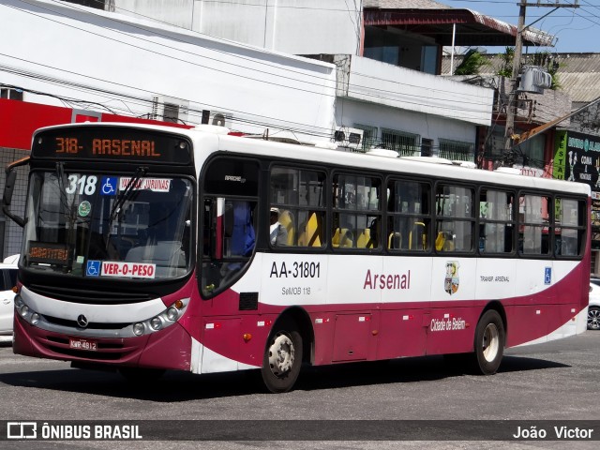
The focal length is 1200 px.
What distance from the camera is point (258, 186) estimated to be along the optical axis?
44.7 ft

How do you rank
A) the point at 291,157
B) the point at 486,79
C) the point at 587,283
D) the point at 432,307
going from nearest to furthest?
the point at 291,157 < the point at 432,307 < the point at 587,283 < the point at 486,79

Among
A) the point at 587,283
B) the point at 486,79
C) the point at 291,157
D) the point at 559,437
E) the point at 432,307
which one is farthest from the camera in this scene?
the point at 486,79

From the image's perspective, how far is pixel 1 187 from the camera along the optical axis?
27.0m

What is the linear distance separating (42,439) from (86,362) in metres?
3.17

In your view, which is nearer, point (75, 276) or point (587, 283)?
point (75, 276)

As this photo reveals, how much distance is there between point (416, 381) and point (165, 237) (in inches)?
222

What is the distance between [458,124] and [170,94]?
527 inches

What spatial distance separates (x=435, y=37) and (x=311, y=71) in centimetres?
979

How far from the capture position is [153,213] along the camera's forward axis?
41.5 ft

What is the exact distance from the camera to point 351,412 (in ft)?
41.3

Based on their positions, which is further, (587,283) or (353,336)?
(587,283)

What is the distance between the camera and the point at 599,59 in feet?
213

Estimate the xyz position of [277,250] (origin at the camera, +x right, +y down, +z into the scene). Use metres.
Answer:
(-0.25, 0.30, 13.84)

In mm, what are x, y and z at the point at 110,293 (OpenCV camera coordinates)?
(-1996, 724, 12578)

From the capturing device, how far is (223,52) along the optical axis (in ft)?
107

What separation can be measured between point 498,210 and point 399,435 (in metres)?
7.79

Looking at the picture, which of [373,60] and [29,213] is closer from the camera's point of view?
[29,213]

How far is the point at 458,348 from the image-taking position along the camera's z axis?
17375 mm

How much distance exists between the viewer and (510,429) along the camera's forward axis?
11984 millimetres

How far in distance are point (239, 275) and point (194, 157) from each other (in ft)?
4.76

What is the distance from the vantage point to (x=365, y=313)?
15.4m

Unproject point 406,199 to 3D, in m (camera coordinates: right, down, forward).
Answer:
(1.44, -0.35, 16.20)
